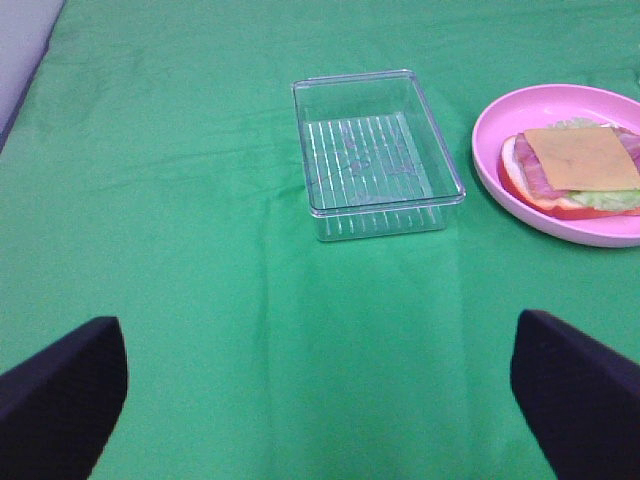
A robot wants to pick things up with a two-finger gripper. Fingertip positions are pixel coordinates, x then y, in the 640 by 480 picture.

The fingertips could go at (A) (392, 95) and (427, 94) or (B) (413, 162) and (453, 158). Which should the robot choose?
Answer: B

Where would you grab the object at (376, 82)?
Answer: [[401, 152], [458, 151]]

